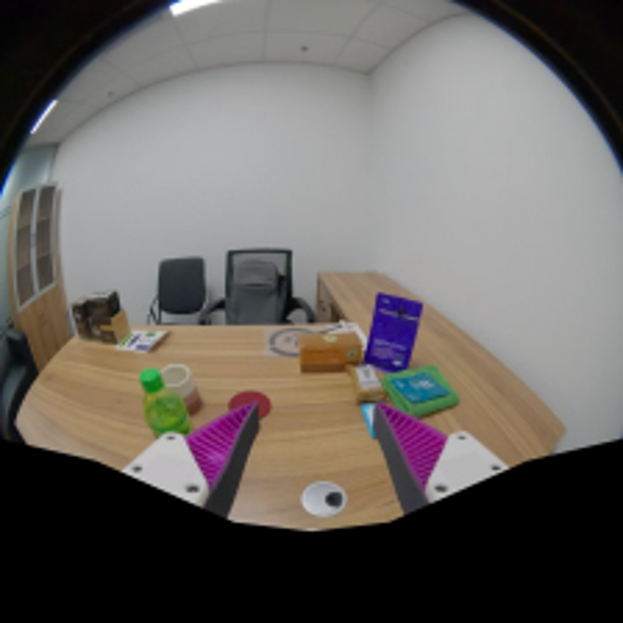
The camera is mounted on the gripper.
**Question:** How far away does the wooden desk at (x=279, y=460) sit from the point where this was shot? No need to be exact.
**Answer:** Approx. 350 mm

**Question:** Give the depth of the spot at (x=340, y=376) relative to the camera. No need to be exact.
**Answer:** Approx. 577 mm

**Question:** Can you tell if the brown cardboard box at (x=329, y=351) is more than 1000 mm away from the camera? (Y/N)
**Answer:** N

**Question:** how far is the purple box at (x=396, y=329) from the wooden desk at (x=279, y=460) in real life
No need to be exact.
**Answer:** Approx. 399 mm

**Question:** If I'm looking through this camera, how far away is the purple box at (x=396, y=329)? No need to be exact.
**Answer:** Approx. 572 mm

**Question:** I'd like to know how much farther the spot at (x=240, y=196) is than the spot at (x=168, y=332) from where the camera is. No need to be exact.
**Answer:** Approx. 804 mm

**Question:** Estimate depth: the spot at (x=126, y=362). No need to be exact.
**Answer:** Approx. 534 mm

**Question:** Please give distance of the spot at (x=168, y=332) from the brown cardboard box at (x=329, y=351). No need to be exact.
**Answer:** Approx. 558 mm

